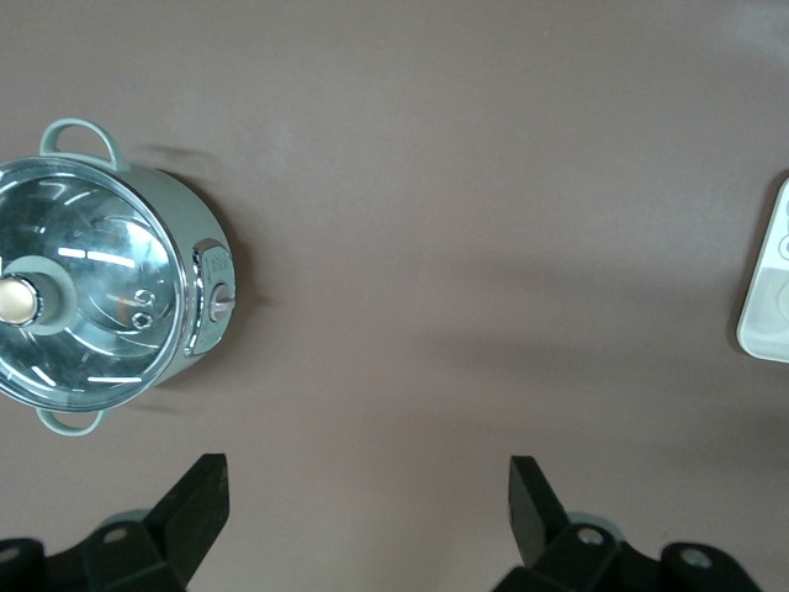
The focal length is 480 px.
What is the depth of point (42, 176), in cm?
43.1
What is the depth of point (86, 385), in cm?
48.5
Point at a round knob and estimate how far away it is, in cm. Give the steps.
Location: (20, 301)
Edges: (20, 278), (20, 326)
Size in pixels = 326 - 278 = 48 px
True size: about 4.1 cm
Distance from the camera = focal length * true size / size in pixels = 480 * 4.1 / 48 = 41.0 cm
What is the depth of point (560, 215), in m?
0.546
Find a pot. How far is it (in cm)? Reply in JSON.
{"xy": [118, 276], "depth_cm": 51.8}
